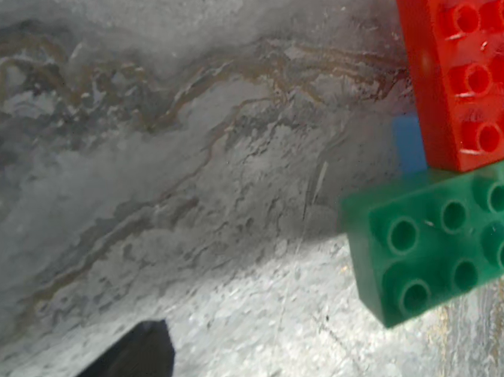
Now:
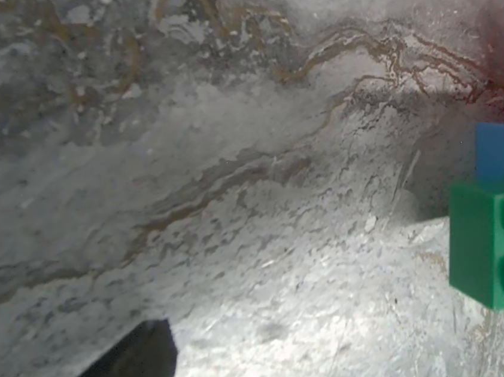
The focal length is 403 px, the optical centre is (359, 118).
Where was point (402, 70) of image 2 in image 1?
[289, 84]
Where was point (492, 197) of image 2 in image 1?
[365, 211]
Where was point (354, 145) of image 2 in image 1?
[245, 174]
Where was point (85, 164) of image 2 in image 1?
out of view
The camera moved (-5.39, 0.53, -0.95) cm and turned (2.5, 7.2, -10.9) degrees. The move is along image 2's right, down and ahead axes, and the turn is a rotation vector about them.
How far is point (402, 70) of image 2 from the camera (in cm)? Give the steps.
Same point in image 1: (289, 84)
Lens distortion: small
Corrected for the turn = (289, 84) rotated by (-2.5, -7.2, 10.9) degrees = (242, 83)
Disparity in x = 242 - 402 = -160 px
Pixels from centre = 242 - 359 = -117 px
Depth = (focal length * move right - pixels from centre * move ahead) / disparity = (403 * (-5.39) - (-117) * (-0.95)) / (-160) = (-2172.17 - 111.15) / (-160) = -2283.32 / (-160) = 14.3 cm
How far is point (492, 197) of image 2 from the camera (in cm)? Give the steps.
Same point in image 1: (365, 211)
Lens distortion: small, but non-square pixels can throw off triangulation
Depth by eye: about 11.1 cm
